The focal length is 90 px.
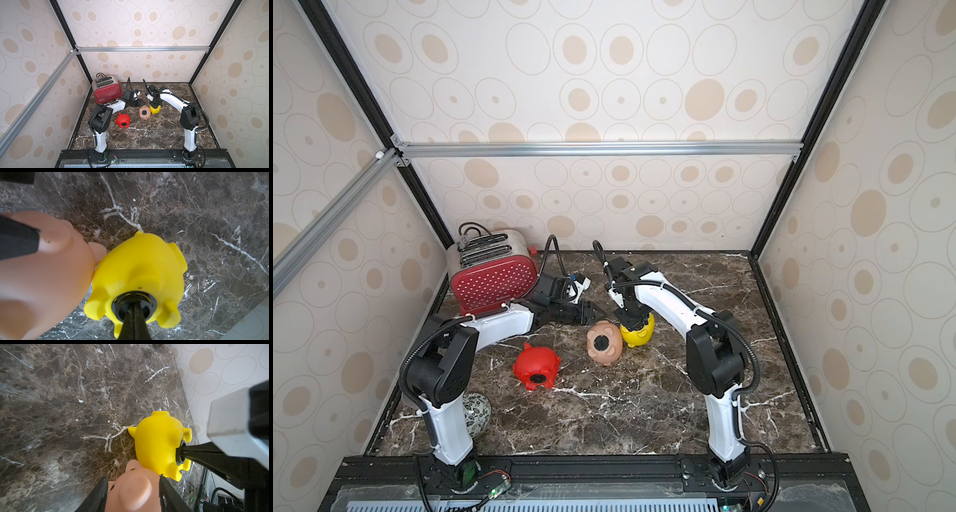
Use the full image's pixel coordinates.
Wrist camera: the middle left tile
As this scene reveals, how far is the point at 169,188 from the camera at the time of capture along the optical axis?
0.153m

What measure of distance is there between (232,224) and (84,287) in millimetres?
292

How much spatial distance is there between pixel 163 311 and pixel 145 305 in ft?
0.077

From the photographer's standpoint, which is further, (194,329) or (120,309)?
(194,329)

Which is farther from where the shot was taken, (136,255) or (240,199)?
(240,199)

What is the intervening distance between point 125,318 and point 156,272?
42 millimetres

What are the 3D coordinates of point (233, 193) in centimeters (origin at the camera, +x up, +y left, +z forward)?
(10.9, -18.6, 17.5)

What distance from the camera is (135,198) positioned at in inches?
5.83

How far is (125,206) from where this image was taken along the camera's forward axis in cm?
14.9

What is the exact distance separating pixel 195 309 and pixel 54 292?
32.0cm

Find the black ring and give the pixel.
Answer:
[116, 303]

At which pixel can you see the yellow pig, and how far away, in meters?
(138,265), 0.083 meters

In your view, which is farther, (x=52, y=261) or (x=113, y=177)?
(x=113, y=177)

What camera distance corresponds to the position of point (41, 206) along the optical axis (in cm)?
13.0

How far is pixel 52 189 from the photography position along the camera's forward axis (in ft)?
0.414

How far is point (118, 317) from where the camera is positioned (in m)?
0.091

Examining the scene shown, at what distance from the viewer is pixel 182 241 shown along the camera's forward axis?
7.38 inches

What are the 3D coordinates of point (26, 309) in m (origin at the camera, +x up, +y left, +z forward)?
(-0.034, 0.071, 0.062)

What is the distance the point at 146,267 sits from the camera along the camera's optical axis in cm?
8.1
